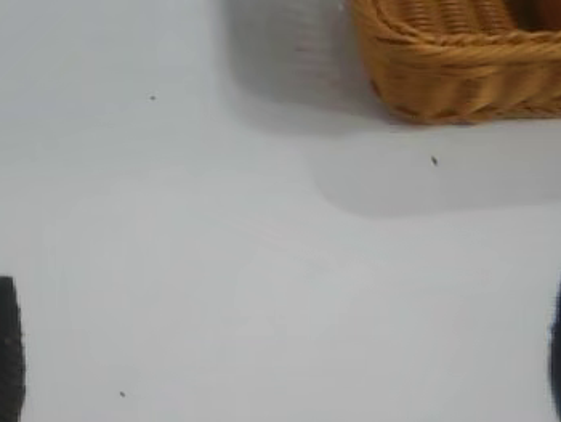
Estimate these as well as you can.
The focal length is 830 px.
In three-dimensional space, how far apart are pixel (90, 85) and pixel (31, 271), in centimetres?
Close to 12.5 cm.
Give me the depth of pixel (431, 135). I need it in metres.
That's 0.469 m.
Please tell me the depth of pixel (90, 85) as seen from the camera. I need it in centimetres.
Looks like 48.0 cm.
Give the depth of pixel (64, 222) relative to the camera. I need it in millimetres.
Pixel (64, 222) sits about 426 mm away.
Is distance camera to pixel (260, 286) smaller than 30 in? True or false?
true
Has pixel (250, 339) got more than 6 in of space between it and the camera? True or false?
true
